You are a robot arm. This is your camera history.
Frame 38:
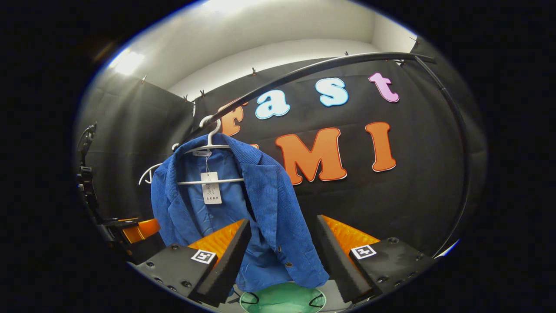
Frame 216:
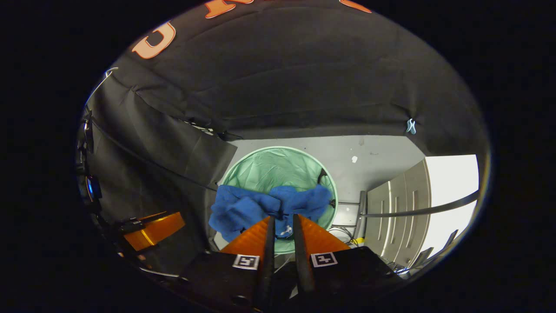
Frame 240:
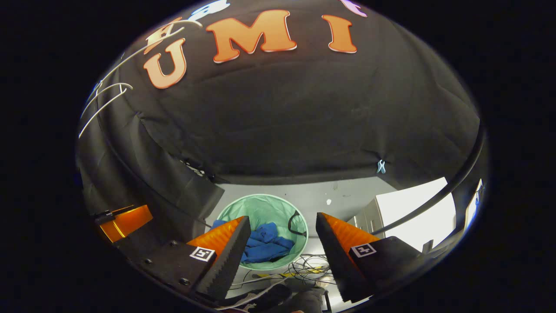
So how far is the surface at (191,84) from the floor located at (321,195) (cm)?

130.2 cm

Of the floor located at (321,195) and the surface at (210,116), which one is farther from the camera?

the floor located at (321,195)

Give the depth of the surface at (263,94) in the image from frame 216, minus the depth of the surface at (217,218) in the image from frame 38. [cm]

35.2 cm

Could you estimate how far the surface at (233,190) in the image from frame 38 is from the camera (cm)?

34.7 cm

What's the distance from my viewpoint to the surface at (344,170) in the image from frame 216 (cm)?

92.5 cm

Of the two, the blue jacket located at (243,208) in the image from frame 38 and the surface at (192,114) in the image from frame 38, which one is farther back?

the surface at (192,114) in the image from frame 38

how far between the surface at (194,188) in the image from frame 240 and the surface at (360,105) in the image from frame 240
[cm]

144.1 cm

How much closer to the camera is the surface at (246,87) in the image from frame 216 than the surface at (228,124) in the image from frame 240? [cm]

11.6 cm

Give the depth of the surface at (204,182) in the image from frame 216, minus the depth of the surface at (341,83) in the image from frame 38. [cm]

37.9 cm

